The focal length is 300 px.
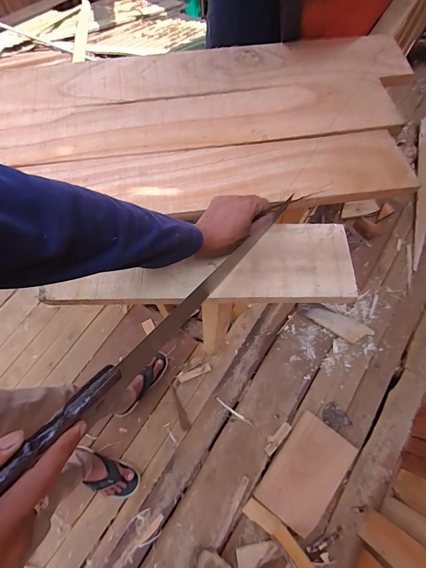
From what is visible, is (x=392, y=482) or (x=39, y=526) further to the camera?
(x=392, y=482)

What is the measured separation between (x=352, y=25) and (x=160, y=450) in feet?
4.12

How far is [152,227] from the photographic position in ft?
1.10

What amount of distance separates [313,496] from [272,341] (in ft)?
1.68

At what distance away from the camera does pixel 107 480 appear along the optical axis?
0.98m

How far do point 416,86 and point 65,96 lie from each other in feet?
6.31

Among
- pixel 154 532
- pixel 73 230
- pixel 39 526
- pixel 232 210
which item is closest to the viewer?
pixel 73 230

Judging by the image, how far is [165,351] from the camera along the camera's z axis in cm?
115.7

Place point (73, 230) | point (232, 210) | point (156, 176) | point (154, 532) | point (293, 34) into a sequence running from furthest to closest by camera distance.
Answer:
point (154, 532) → point (293, 34) → point (156, 176) → point (232, 210) → point (73, 230)

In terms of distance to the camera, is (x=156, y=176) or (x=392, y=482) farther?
(x=392, y=482)

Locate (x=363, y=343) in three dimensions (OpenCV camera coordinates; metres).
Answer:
(0.585, 0.230, 1.180)

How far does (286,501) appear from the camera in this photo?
0.99m

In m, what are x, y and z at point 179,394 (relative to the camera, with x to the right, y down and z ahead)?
(-0.121, 0.404, 1.116)

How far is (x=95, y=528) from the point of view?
98.9 centimetres

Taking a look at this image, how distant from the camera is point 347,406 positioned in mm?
1106

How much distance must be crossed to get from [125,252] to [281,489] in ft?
3.40

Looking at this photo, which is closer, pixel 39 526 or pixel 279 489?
pixel 39 526

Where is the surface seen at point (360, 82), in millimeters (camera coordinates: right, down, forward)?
(269, -369, 557)

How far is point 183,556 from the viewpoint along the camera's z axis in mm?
955

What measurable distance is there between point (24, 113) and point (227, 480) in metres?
1.14

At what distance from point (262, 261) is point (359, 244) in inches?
40.55

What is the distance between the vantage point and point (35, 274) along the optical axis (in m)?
0.26

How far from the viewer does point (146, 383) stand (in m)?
1.10
